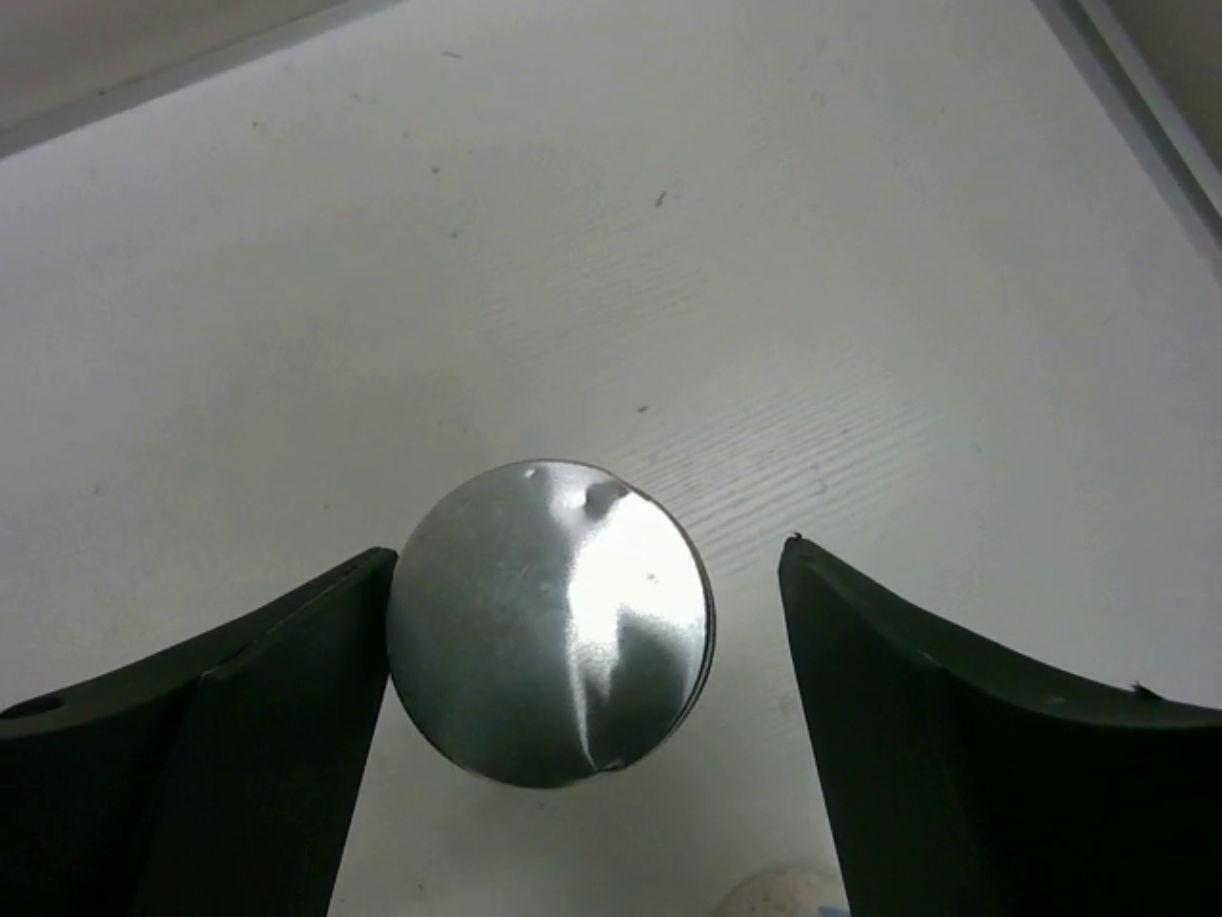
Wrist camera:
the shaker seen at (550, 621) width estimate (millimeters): 57
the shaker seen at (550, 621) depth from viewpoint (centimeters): 12.8
